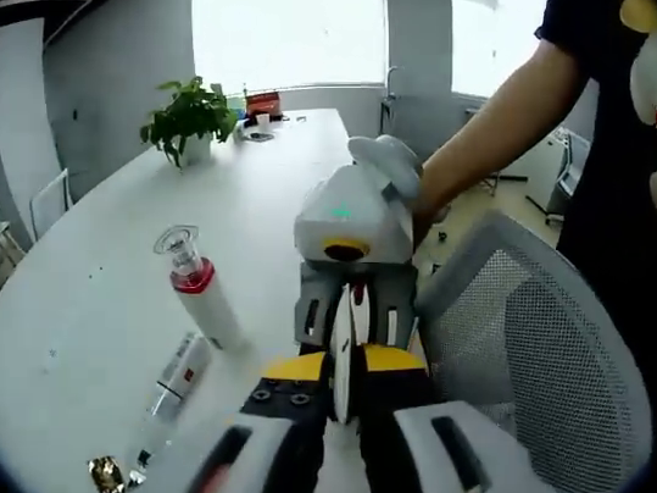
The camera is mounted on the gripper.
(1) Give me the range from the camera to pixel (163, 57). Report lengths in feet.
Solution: Approximately 5.2 ft
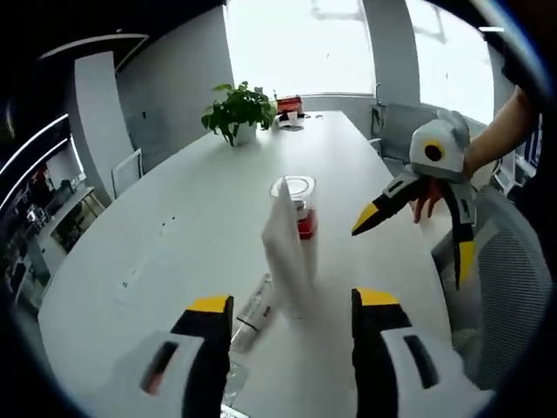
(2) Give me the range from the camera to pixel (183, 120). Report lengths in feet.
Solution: Approximately 7.5 ft
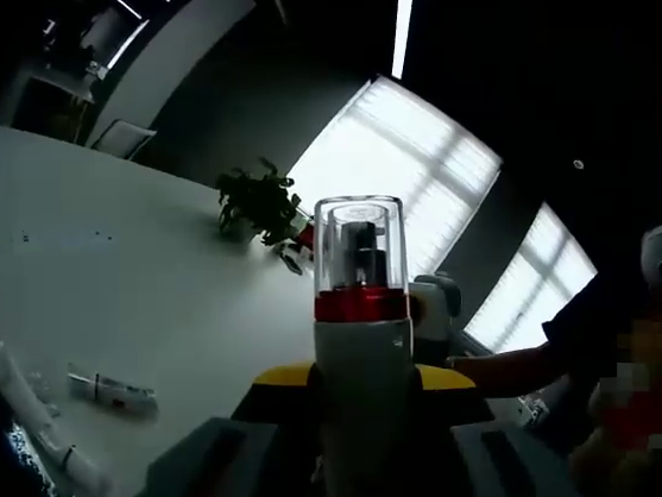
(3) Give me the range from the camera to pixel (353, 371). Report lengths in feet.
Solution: Approximately 0.3 ft
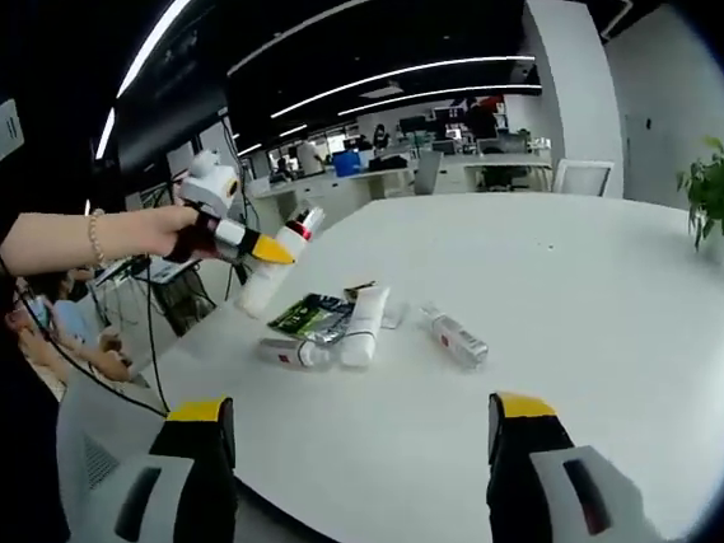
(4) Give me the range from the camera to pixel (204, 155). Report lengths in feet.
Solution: Approximately 0.9 ft
